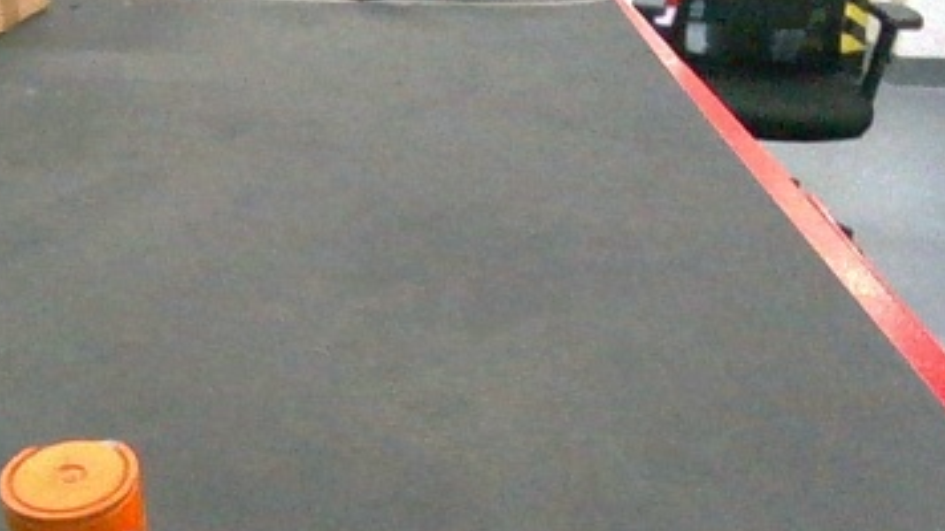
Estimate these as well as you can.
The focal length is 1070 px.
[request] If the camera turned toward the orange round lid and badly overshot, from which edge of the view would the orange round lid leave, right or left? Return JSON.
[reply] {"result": "right"}
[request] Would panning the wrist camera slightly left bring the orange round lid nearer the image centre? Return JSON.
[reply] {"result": "yes"}
